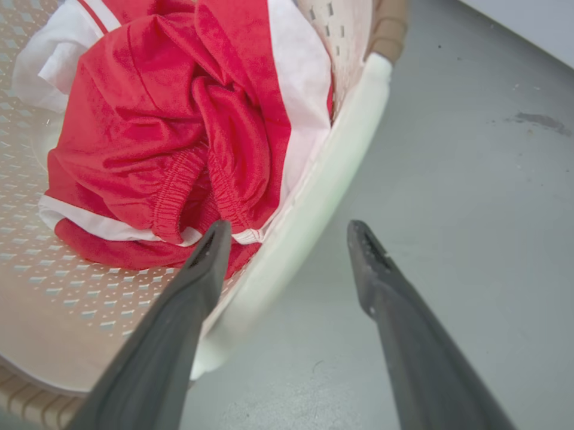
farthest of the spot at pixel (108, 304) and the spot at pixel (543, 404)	the spot at pixel (543, 404)
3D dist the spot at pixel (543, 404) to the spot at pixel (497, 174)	199 millimetres
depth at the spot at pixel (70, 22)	213 millimetres
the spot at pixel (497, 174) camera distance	252 millimetres
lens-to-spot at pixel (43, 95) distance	252 millimetres
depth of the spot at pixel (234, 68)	184 millimetres
